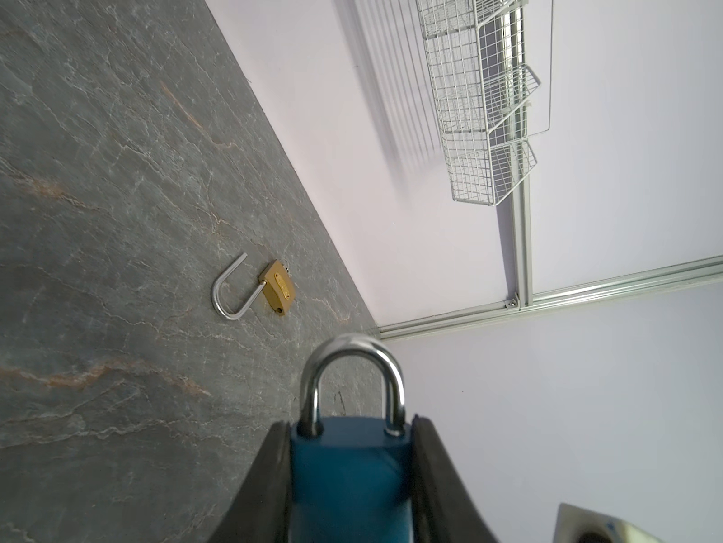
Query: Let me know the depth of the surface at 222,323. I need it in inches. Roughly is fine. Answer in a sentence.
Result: The camera is separated from the surface at 222,323 by 12 in.
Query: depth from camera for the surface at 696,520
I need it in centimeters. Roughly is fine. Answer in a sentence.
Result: Measured from the camera, the surface at 696,520 is 52 cm away.
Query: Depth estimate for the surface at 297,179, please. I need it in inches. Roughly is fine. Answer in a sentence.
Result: The surface at 297,179 has a depth from the camera of 22 in.
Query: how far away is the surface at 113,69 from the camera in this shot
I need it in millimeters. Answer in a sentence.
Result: Seen from the camera, the surface at 113,69 lies at a depth of 244 mm.
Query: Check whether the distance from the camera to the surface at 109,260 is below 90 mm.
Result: no
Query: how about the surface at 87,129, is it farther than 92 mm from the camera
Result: yes
